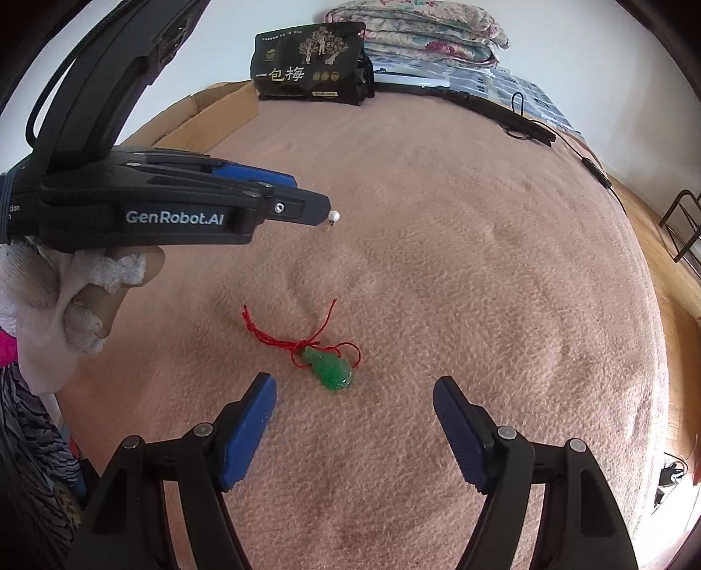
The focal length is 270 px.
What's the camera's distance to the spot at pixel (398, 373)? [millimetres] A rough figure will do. approximately 140 mm
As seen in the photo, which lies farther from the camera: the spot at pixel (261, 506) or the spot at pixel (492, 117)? the spot at pixel (492, 117)
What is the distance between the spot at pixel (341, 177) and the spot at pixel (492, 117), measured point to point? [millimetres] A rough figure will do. approximately 332 mm
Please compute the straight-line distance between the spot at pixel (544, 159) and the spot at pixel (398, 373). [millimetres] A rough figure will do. approximately 365 mm
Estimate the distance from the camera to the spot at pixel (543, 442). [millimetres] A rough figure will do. approximately 112 mm
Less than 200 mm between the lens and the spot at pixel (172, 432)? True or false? true
